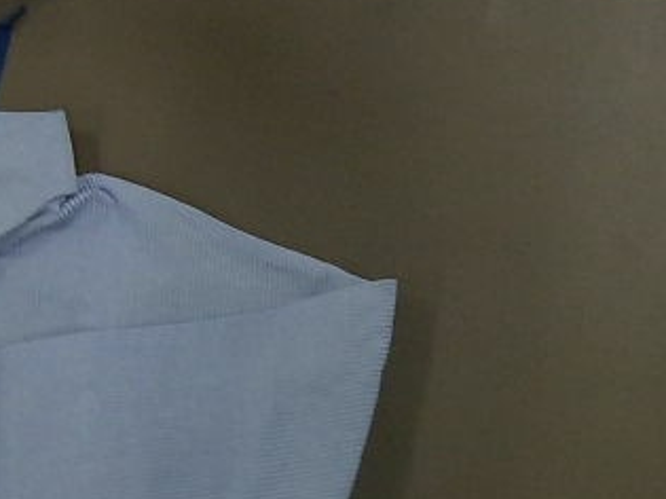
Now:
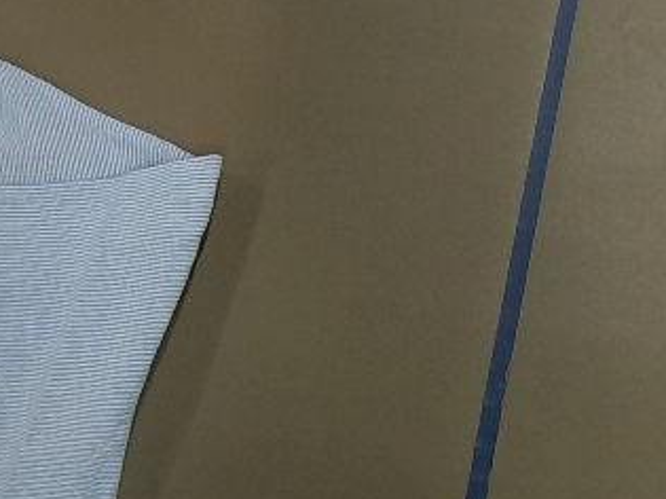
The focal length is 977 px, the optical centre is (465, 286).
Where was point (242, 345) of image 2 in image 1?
[433, 486]
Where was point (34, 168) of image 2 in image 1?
[189, 302]
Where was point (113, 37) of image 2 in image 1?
[257, 153]
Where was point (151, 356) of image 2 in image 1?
out of view
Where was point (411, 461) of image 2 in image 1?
out of view
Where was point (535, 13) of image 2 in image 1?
out of view
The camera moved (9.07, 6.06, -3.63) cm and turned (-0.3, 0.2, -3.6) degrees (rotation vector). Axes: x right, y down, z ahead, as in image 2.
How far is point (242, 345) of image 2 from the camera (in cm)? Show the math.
Match in image 1: (433, 486)
Lens distortion: small
Corrected for the turn = (433, 486) rotated by (0.3, -0.2, 3.6) degrees = (417, 478)
Disparity in x = 417 - 242 = 175 px
Pixels from centre = 417 - 465 = -48 px
Depth = (focal length * move right - pixels from centre * move ahead) / disparity = (977 * 9.07 - (-48) * (-3.63)) / 175 = (8861.39 - 174.24) / 175 = 8687.15 / 175 = 49.6 cm
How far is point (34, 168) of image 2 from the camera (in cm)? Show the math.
Match in image 1: (189, 302)
Lens distortion: small
Corrected for the turn = (189, 302) rotated by (0.3, -0.2, 3.6) degrees = (185, 279)
Disparity in x = 185 - 34 = 151 px
Pixels from centre = 185 - 465 = -280 px
Depth = (focal length * move right - pixels from centre * move ahead) / disparity = (977 * 9.07 - (-280) * (-3.63)) / 151 = (8861.39 - 1016.4) / 151 = 7844.99 / 151 = 52.0 cm
